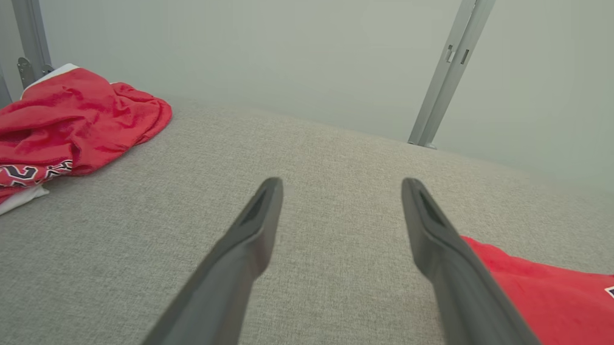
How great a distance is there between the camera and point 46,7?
2.085 feet

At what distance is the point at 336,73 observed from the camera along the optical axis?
0.646 m

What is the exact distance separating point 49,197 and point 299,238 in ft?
0.658

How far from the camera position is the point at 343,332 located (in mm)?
193

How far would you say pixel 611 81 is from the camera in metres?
0.588

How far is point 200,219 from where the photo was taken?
0.816ft

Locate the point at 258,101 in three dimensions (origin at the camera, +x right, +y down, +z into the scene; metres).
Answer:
(-0.110, -0.166, 0.702)

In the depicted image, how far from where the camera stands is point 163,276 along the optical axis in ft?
0.675

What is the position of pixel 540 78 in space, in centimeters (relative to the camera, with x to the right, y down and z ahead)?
(51.5, -20.9, 60.4)

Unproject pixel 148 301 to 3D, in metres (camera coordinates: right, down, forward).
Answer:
(-0.099, 0.081, 0.192)

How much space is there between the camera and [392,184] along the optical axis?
0.336 metres

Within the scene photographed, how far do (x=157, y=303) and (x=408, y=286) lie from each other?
0.577 feet

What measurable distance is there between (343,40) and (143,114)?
1.383 ft

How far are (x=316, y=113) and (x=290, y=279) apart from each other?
533mm

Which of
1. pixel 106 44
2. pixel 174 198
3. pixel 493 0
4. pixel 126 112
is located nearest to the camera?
pixel 174 198

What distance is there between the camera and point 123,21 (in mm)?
637

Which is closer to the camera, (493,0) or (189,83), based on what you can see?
(493,0)

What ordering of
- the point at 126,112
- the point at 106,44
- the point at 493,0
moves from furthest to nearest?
the point at 106,44, the point at 493,0, the point at 126,112

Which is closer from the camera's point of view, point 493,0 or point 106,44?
point 493,0

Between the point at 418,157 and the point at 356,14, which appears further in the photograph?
the point at 356,14

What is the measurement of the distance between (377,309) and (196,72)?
25.30 inches

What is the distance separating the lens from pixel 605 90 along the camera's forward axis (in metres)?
0.599

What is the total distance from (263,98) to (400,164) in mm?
416
